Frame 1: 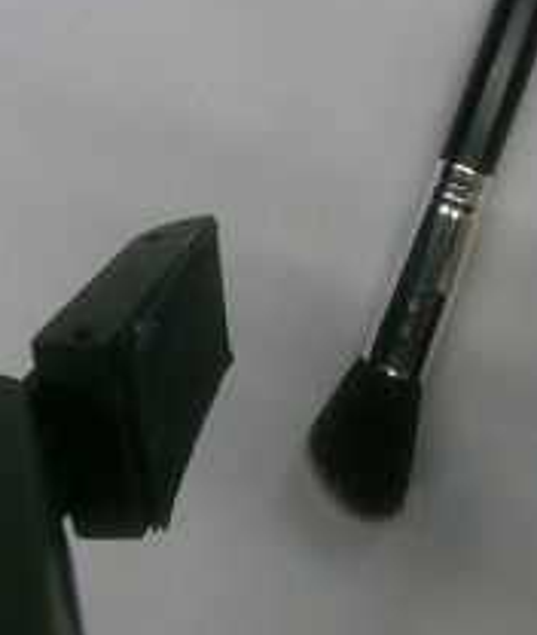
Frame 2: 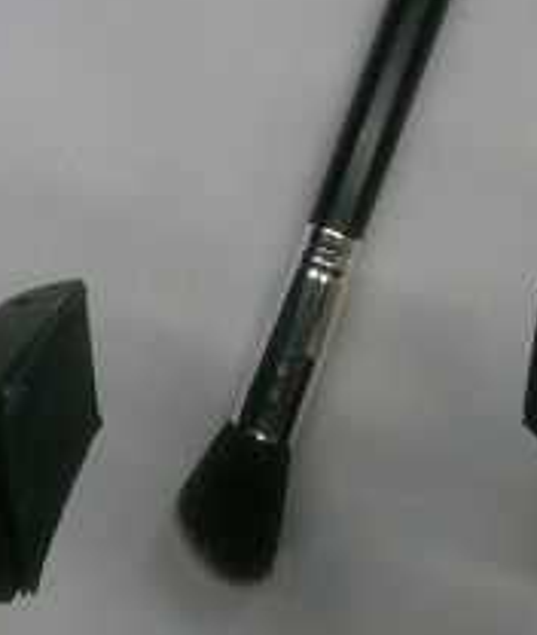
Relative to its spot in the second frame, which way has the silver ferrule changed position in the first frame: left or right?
right

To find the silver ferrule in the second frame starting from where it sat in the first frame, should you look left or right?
left

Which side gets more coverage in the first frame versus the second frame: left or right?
left

